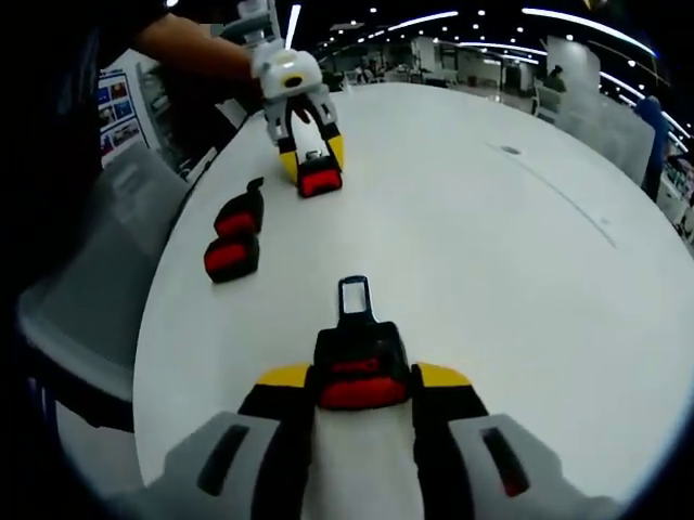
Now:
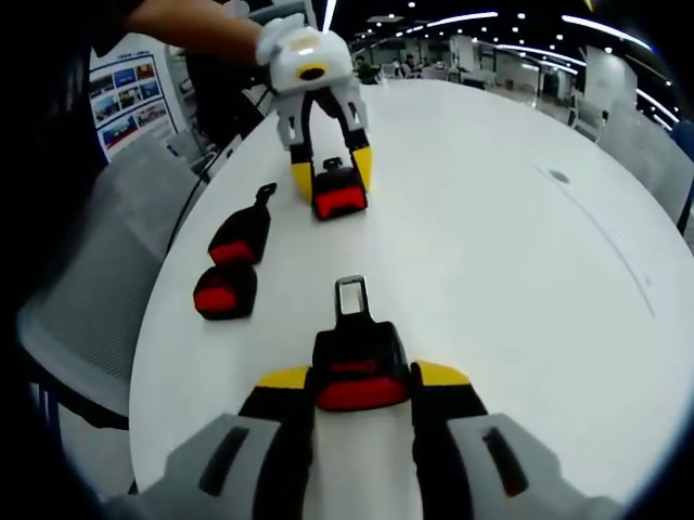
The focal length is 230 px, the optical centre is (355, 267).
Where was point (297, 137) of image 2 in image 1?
[283, 133]
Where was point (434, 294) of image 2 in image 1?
[410, 234]
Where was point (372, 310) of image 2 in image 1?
[361, 250]
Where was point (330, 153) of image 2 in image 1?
[309, 147]
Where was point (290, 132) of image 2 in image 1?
[277, 130]
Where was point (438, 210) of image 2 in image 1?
[406, 180]
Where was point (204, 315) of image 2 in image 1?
[213, 277]
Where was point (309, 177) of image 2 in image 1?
[295, 163]
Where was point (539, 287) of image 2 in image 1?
[499, 224]
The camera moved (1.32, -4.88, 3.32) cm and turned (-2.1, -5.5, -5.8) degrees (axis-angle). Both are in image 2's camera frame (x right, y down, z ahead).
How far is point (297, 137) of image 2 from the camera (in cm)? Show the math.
In image 1: (283, 133)
Lens distortion: too large to triangulate
Estimated depth ≈ 20.1 cm
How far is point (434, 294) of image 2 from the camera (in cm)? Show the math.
In image 1: (410, 234)
Lens distortion: small
Without the rotation = (410, 234) rotated by (2.1, 5.5, 5.8) degrees = (438, 231)
Parallax in y = 231 - 294 = -63 px
Pixels from centre = 231 - 267 = -36 px
Depth = (focal length * move down - pixels from centre * move ahead) / parallax = (230 * (-4.88) - (-36) * 3.32) / (-63) = (-1122.4 - (-119.52)) / (-63) = -1002.88 / (-63) = 15.9 cm
